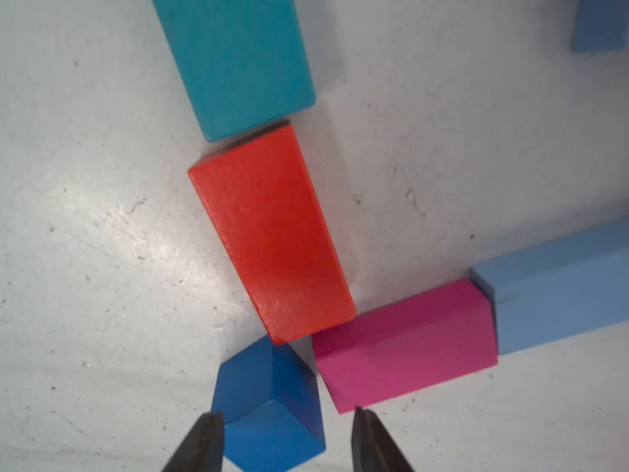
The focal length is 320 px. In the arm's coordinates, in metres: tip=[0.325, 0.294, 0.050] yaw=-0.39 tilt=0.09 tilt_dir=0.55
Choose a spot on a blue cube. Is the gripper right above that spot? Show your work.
Blue cube: pixel (266, 408)
Going straight down, the gripper lands at: (291, 410)
Offset right in the picture ≈ -0.008 m
Offset up in the picture ≈ 0.003 m
Picture right, in the arm's axes = (cos(yaw), sin(yaw)) = (cos(-0.39), sin(-0.39)) = (0.925, -0.380)
Picture up, in the arm's axes = (-sin(yaw), cos(yaw)) = (0.380, 0.925)
Move = offset right * picture right + offset up * picture up = -0.008 * (0.925, -0.380) + 0.003 * (0.380, 0.925) = (-0.006, 0.006) m
New position = tip + move = (0.325, 0.294) + (-0.006, 0.006) = (0.319, 0.300) m
Length of the move = sqrt((-0.006)^2 + 0.006^2) = 0.008 m
Lined up (within 0.02 m)? 0.008 < 0.02, so yes
